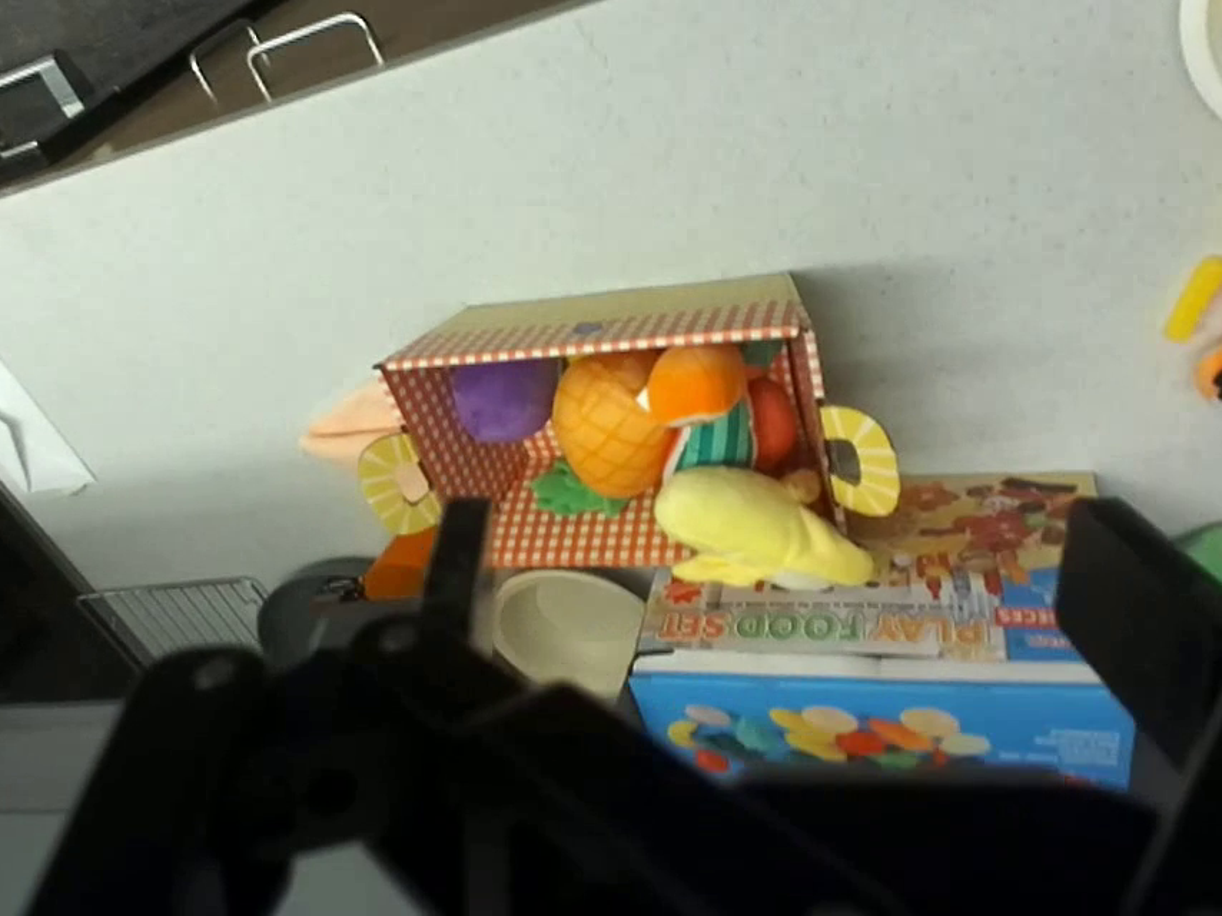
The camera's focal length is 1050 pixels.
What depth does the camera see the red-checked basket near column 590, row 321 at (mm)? Roughly 652 millimeters
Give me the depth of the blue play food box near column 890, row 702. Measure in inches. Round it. Roughly 25 inches
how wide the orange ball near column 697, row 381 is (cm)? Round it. Roughly 6 centimeters
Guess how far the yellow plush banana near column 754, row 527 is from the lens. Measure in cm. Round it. Roughly 60 centimeters
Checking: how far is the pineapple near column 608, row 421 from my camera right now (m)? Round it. Roughly 0.63 meters
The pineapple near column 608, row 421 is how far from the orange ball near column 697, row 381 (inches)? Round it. Roughly 3 inches
